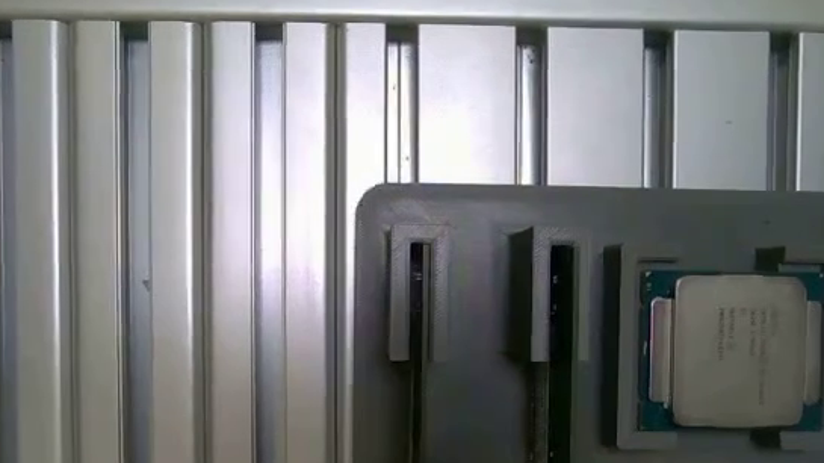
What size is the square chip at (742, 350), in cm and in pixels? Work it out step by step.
Real size ≈ 5.0 cm
Endpoints: (643, 350), (819, 351)
Size in the image = √((819 - 643)² + (351 - 350)²) = 176 px
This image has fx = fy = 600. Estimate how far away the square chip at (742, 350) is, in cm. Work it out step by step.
Depth = focal length × real size / size in the image = 600 × 5.0 / 176 = 17.0 cm
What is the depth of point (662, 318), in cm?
16.0
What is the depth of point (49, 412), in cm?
17.4
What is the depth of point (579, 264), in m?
0.149
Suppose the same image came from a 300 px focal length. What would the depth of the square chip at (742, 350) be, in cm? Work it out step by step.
Depth = focal length × real size / size in the image = 300 × 5.0 / 176 = 8.5 cm
